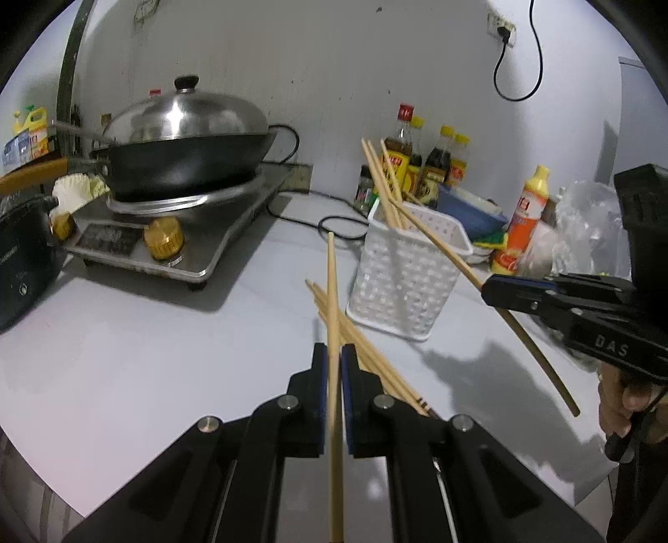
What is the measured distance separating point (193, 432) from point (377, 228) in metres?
0.197

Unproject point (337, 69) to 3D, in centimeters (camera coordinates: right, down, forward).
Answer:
(1.8, -50.6, 44.7)

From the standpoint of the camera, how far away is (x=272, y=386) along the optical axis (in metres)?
0.204

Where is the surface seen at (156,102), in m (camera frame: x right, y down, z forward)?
(-0.234, -0.245, 0.216)

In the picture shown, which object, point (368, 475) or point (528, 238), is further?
point (528, 238)

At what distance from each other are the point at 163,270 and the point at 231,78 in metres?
0.565

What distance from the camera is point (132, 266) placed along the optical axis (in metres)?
0.207

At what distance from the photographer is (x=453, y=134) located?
470 millimetres

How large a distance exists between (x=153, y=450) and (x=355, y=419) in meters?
0.174

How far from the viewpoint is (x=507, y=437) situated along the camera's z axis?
175 mm

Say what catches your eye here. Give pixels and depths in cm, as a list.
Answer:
- single wooden chopstick [332, 284]: 16.0 cm
- white perforated basket [401, 284]: 23.9 cm
- induction stove [175, 246]: 20.9 cm
- orange bottle [524, 217]: 35.6 cm
- lidded wok [184, 146]: 22.1 cm

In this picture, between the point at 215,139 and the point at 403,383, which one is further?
the point at 215,139

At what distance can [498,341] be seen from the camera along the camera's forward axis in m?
0.288

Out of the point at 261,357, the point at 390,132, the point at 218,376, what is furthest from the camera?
the point at 390,132

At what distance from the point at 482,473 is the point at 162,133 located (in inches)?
14.68

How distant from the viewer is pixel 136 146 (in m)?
0.189

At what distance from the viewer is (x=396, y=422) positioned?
6.9 centimetres

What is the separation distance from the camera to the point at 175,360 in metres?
0.200
